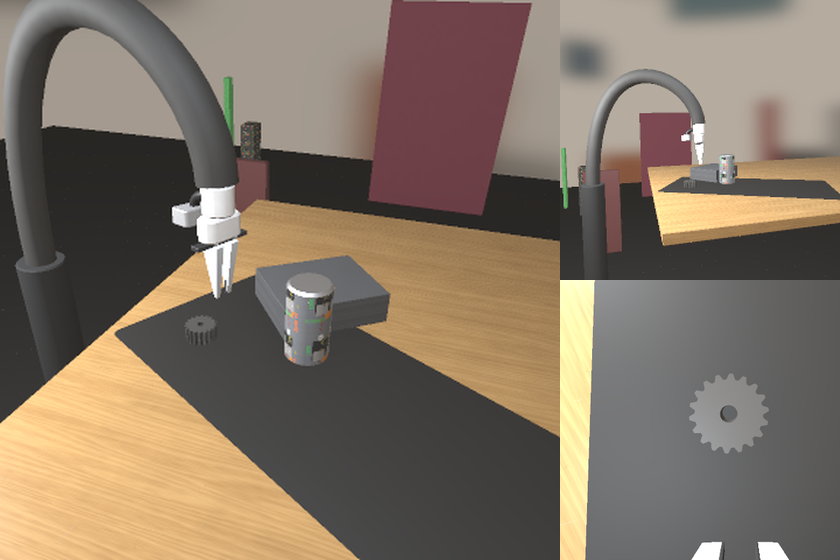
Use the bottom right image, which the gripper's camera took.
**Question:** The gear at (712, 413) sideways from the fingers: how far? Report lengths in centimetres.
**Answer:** 1.6 left

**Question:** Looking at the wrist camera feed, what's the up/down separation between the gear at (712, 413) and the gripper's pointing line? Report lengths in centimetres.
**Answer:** 4.8 up

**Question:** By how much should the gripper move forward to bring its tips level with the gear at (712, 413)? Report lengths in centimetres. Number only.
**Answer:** 6.7

